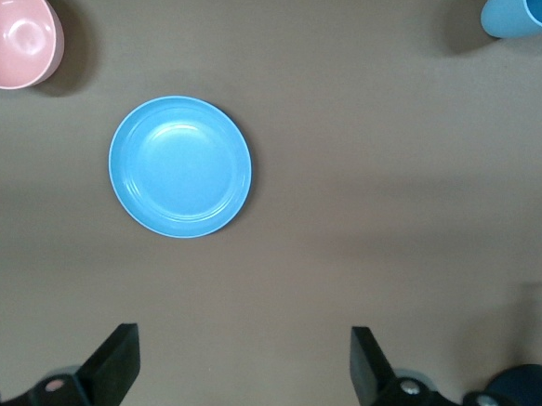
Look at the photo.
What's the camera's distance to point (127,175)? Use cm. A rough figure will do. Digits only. 51
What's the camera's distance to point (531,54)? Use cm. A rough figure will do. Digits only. 47
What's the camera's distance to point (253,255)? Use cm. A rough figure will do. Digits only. 54
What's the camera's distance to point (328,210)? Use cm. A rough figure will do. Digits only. 52
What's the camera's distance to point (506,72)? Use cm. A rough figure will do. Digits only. 47
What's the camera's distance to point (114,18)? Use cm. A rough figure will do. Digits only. 47
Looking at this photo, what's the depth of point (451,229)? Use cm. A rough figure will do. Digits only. 53
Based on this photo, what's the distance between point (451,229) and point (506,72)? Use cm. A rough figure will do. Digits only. 22
